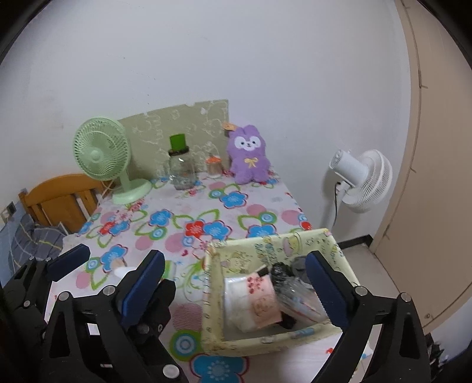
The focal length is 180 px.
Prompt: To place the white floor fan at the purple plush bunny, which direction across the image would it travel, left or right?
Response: left

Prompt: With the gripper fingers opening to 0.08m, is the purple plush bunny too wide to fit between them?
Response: yep

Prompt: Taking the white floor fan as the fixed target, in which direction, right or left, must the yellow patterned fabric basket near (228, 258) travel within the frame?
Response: right

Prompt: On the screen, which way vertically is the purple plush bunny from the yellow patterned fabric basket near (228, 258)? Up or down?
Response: up

